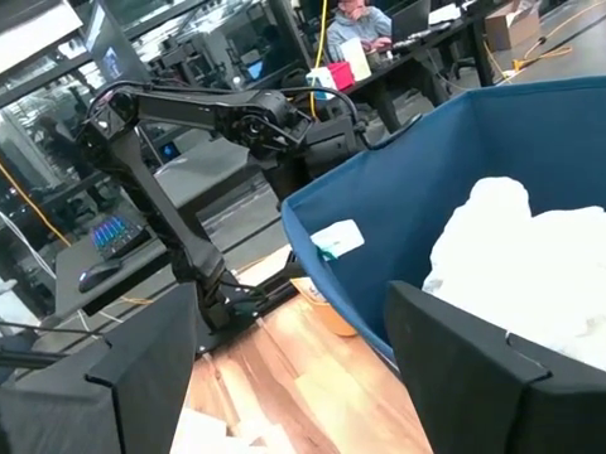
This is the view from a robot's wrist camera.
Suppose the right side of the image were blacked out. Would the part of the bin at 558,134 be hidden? yes
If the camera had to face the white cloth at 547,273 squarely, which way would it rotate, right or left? right
